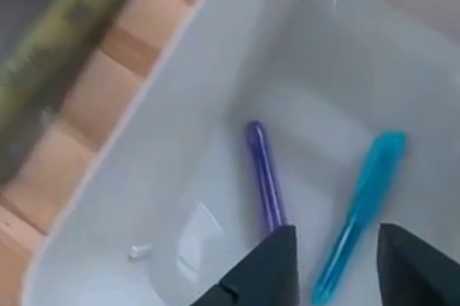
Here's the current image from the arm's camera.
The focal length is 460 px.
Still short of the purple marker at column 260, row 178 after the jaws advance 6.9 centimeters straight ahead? yes
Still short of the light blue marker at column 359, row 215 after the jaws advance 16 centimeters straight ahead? no
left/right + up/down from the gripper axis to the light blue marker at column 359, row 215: right: 1.7 centimeters; down: 4.0 centimeters
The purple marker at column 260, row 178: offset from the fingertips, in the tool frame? left: 2.9 centimeters; down: 2.5 centimeters; forward: 10.2 centimeters
